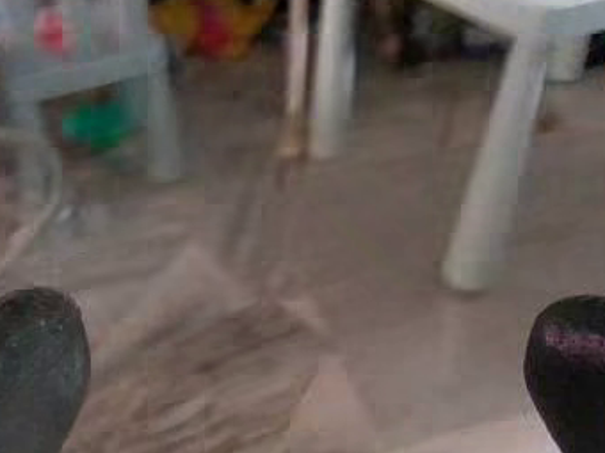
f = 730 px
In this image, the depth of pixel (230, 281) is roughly 1.190 m.
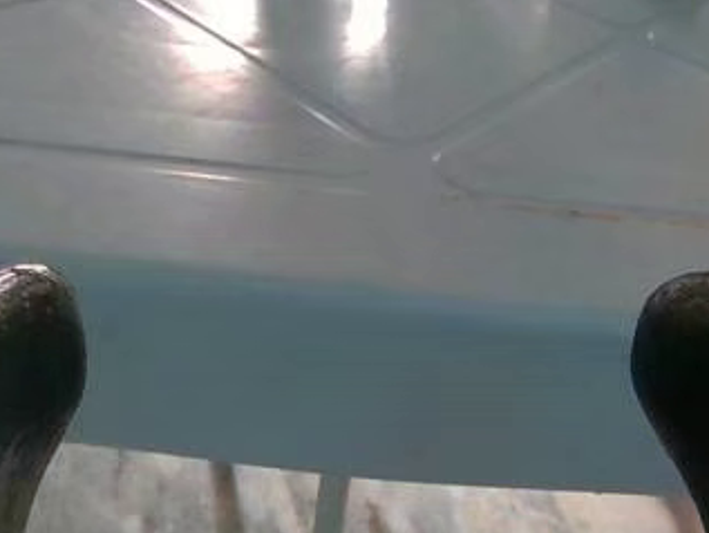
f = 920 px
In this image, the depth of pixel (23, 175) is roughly 0.159 m.
